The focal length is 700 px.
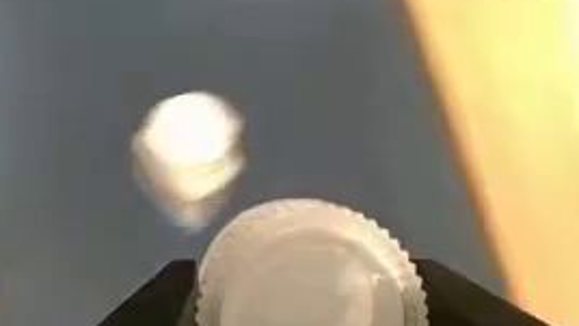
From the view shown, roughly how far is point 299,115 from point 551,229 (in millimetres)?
202

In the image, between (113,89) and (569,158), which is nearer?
(569,158)

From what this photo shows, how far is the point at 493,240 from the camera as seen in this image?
267mm

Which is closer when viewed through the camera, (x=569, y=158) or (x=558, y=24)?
(x=569, y=158)

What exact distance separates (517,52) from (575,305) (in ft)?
0.359

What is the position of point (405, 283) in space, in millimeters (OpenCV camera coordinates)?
(15, 16, 95)

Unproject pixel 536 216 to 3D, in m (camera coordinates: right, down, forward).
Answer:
(0.094, 0.021, 0.273)

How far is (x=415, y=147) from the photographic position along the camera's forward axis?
17.67 inches

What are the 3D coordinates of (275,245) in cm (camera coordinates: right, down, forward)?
(-0.2, 1.1, 9.5)

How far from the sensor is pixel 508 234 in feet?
0.874

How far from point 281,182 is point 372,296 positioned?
32.6 cm

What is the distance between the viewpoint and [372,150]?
0.442 metres

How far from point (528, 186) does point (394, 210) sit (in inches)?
6.04

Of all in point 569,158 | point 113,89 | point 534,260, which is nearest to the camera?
point 534,260

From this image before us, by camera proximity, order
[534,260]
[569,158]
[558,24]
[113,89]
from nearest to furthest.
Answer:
1. [534,260]
2. [569,158]
3. [558,24]
4. [113,89]

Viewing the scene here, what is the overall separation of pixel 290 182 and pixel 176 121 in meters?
0.106

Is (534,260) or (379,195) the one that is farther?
(379,195)

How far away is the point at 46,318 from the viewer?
0.358 metres

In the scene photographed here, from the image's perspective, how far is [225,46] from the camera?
0.453 meters

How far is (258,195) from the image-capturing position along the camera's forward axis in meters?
0.413

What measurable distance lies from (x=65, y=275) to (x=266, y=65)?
7.12 inches

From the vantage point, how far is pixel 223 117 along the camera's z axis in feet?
1.119

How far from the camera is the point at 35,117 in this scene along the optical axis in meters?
0.404
